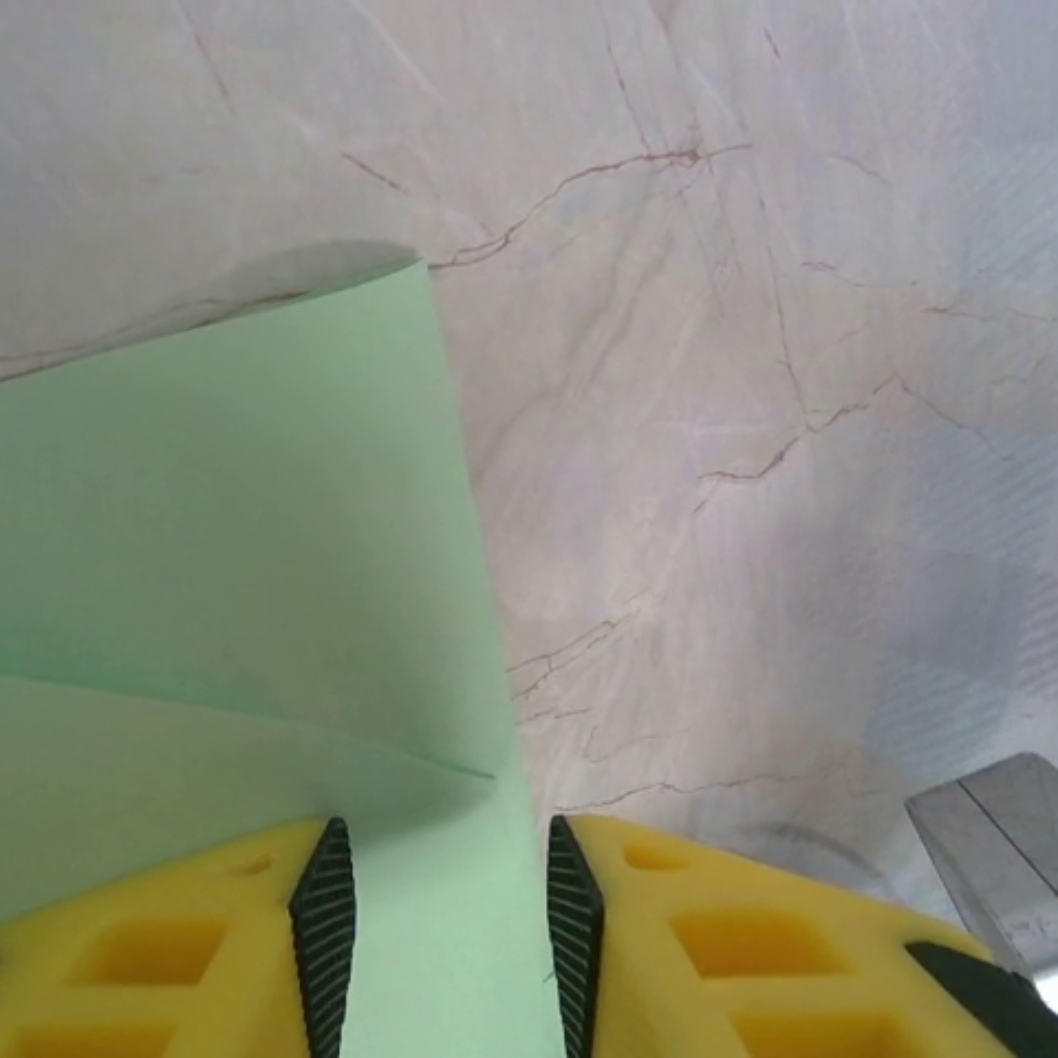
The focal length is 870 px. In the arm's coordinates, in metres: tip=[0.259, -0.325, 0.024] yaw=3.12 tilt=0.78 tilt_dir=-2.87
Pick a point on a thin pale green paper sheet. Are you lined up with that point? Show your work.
Thin pale green paper sheet: pixel (84, 461)
Spot straight below the gripper: (389, 824)
Offset right in the picture ≈ -0.031 m
Offset up in the picture ≈ 0.045 m
Picture right, in the arm's axes = (cos(yaw), sin(yaw)) = (cos(3.12), sin(3.12)) = (-1.000, 0.022)
Picture up, in the arm's axes = (-sin(yaw), cos(yaw)) = (-0.022, -1.000)
Move = offset right · picture right + offset up · picture up = -0.031 · (-1.000, 0.022) + 0.045 · (-0.022, -1.000) = (0.030, -0.046) m
Target = tip + move = (0.259, -0.325) + (0.030, -0.046) = (0.289, -0.371) m
Distance to move = √(0.030² + (-0.046)²) = 0.055 m
Lined up (within 0.02 m)? 0.055 ≥ 0.02, so no
